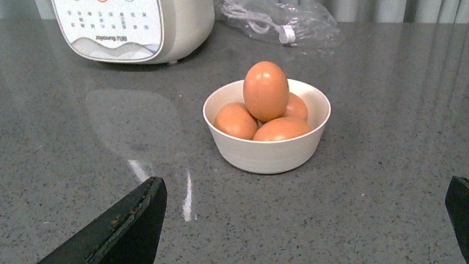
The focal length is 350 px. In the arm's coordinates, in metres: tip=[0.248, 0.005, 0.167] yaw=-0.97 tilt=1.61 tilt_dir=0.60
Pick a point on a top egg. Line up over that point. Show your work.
Top egg: at (266, 82)
Going straight down, the gripper lands: below the picture
Gap right in the picture ≈ -0.016 m
Gap up in the picture ≈ 0.200 m
Picture right, in the arm's axes = (cos(yaw), sin(yaw)) = (cos(-0.97), sin(-0.97)) = (0.565, -0.825)
Picture up, in the arm's axes = (-sin(yaw), cos(yaw)) = (0.825, 0.565)
Move = gap right × picture right + gap up × picture up = -0.016 × (0.565, -0.825) + 0.200 × (0.825, 0.565) = (0.156, 0.126) m
Goal = tip + move = (0.248, 0.005) + (0.156, 0.126) = (0.404, 0.131) m
Distance to move = √(0.156² + 0.126²) = 0.201 m
Already lined up (within 0.02 m)? 0.201 ≥ 0.02, so no
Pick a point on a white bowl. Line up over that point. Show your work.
White bowl: at (266, 157)
Going straight down, the gripper lands: below the picture
Gap right in the picture ≈ -0.017 m
Gap up in the picture ≈ 0.158 m
Picture right, in the arm's axes = (cos(yaw), sin(yaw)) = (cos(-0.97), sin(-0.97)) = (0.565, -0.825)
Picture up, in the arm's axes = (-sin(yaw), cos(yaw)) = (0.825, 0.565)
Move = gap right × picture right + gap up × picture up = -0.017 × (0.565, -0.825) + 0.158 × (0.825, 0.565) = (0.121, 0.103) m
Goal = tip + move = (0.248, 0.005) + (0.121, 0.103) = (0.369, 0.108) m
Distance to move = √(0.121² + 0.103²) = 0.159 m
Already lined up (within 0.02 m)? 0.159 ≥ 0.02, so no
